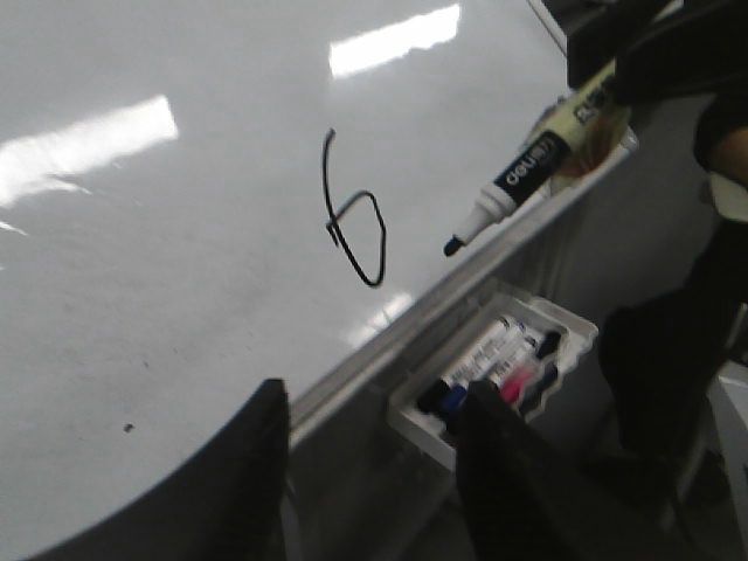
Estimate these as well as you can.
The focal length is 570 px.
The marker seen at (x=520, y=175) is the target. How far do I shift sideways and vertically to align?

right: 5.2 centimetres, up: 2.8 centimetres

Still short of the marker seen at (x=520, y=175) after the jaws advance 4.9 centimetres straight ahead? (Y/N)

Y

